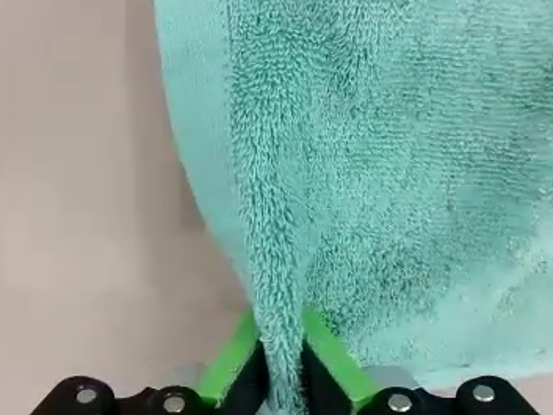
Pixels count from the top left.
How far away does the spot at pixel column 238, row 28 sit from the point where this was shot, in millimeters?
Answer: 128 mm.
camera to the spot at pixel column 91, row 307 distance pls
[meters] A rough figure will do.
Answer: 0.17 m.
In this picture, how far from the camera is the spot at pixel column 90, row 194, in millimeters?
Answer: 160 mm.
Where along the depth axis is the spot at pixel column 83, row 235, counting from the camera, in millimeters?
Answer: 165 mm.
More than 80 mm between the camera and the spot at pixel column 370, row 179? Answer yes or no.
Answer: Yes.
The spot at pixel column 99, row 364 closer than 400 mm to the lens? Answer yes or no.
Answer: Yes.
